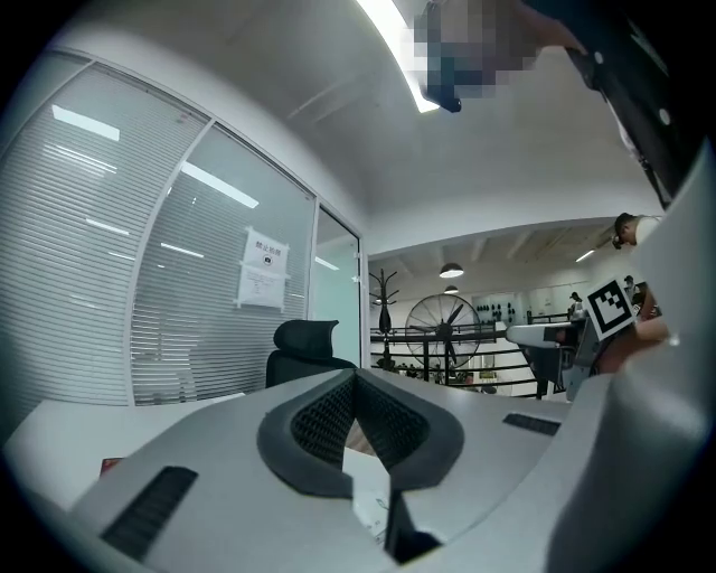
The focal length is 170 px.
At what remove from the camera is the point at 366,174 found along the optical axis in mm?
2434

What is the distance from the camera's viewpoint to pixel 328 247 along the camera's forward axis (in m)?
1.660

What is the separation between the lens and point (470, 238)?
180.6 cm

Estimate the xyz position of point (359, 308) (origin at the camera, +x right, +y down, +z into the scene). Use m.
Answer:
(0.062, 0.257, 2.080)

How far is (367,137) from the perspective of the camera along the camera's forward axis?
1.821 metres

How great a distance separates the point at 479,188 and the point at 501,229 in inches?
25.50

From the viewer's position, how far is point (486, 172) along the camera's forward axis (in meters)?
1.682

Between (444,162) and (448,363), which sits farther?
(444,162)

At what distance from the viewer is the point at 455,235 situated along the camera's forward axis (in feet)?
5.923

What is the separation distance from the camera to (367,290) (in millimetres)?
2167

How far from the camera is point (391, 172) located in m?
2.406

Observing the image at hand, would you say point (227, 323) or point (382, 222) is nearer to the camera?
point (227, 323)

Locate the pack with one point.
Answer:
(371,503)

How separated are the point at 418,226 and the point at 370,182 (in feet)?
4.061

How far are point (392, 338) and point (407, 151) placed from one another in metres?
2.576

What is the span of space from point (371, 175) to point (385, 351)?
2.616m

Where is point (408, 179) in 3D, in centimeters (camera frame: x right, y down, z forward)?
(82.8, -165.1, 225.9)

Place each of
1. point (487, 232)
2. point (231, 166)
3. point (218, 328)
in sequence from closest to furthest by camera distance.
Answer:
point (218, 328) → point (231, 166) → point (487, 232)
